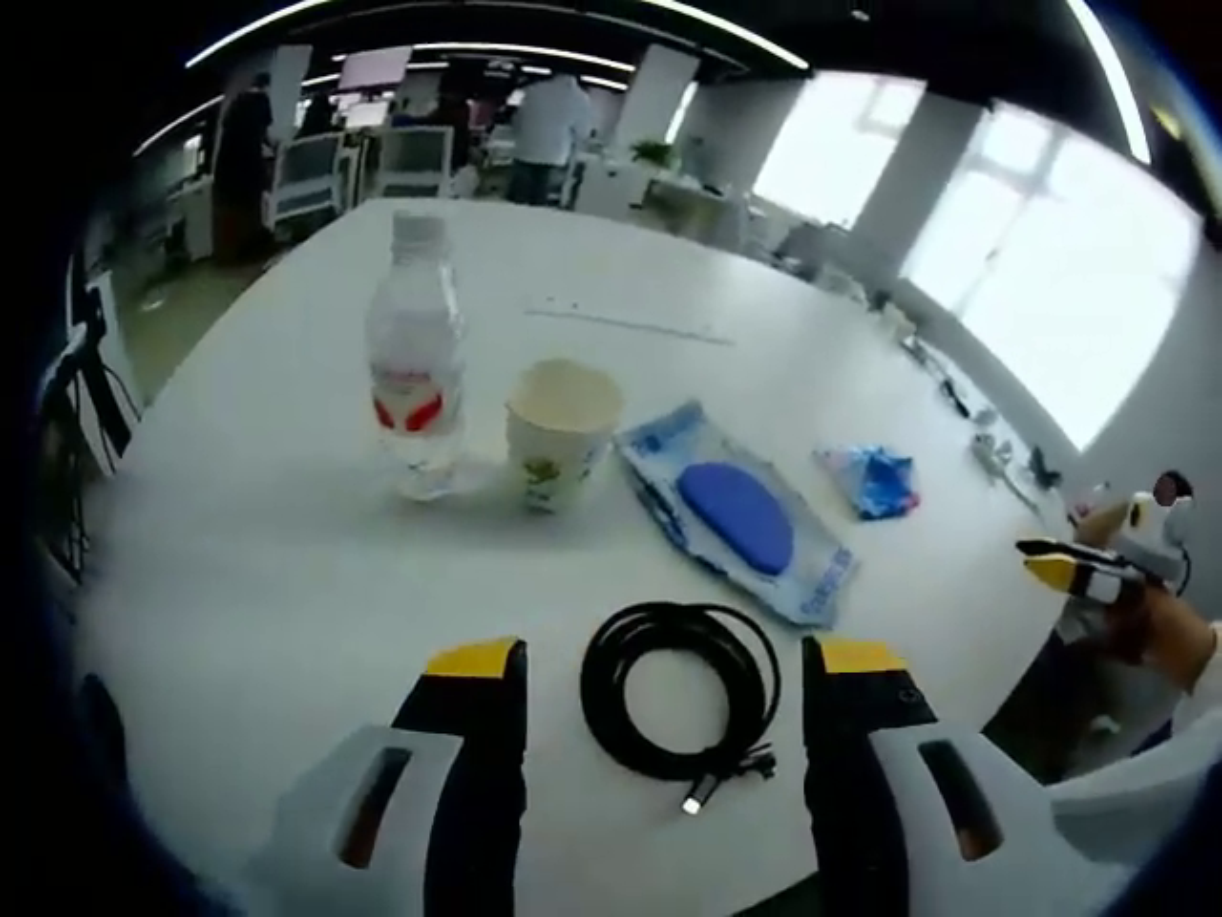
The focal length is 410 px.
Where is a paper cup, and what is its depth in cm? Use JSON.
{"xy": [566, 405], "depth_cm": 23.6}
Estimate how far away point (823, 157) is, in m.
2.60
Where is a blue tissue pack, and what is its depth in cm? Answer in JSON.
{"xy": [718, 501], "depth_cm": 30.9}
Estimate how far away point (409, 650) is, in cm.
17.4
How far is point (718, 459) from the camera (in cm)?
34.4
